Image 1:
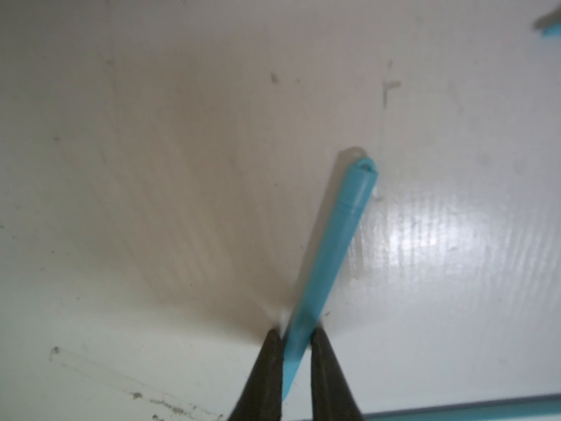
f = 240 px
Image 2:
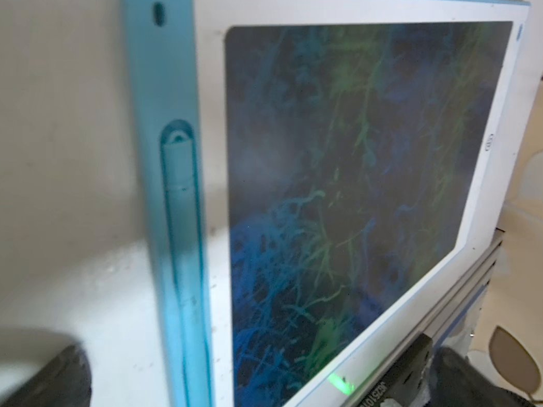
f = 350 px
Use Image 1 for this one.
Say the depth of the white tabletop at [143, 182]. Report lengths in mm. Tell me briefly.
75 millimeters from the camera.
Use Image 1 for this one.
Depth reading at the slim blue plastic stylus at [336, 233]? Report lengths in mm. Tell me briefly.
The depth is 72 millimeters.
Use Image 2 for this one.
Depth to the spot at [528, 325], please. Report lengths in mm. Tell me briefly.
Roughly 489 millimeters.
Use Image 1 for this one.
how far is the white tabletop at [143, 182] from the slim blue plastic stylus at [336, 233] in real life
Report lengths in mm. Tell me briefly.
Estimated: 61 millimeters.
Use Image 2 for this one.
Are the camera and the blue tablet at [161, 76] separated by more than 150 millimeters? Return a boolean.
False
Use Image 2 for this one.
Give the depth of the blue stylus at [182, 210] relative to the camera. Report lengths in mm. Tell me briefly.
98 millimeters or so.
